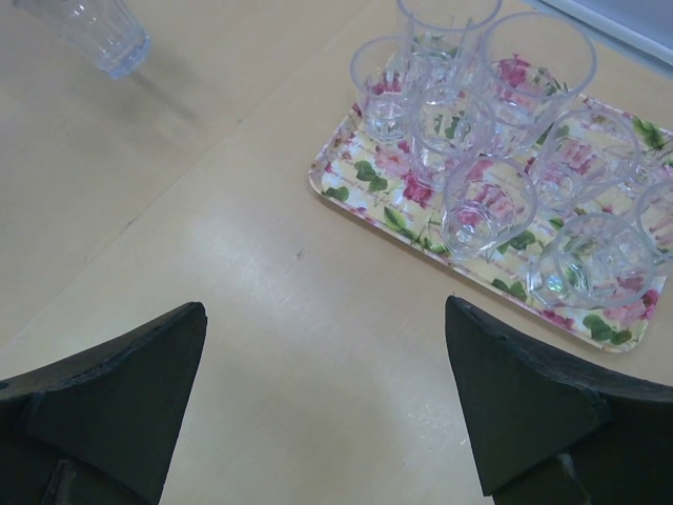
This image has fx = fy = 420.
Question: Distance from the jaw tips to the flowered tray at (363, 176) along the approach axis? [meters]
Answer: Approx. 0.214 meters.

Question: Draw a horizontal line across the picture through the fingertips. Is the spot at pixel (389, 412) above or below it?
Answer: Below.

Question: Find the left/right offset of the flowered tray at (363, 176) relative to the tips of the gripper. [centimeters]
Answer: 2.9 centimeters right.

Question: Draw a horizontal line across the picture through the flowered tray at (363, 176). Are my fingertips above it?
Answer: No.

